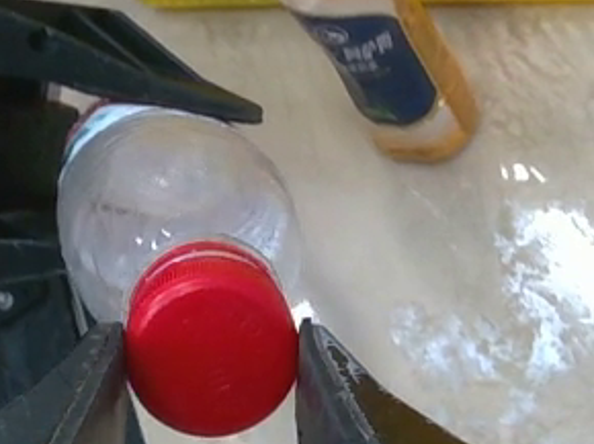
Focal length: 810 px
> Sweeping sideways from the photo's centre, which direction gets you to the blue label seen at (390, 84) before you hit the edge, right or left?
right
> Which way, right or left in the camera's view, would the blue label seen at (390, 84) move if kicked on the side turned away from the red cap seen at (211, 330)?
left
> If the gripper always grabs whichever remaining object is closest to the camera, would it grab the blue label seen at (390, 84) later than the red cap seen at (211, 330)?
yes
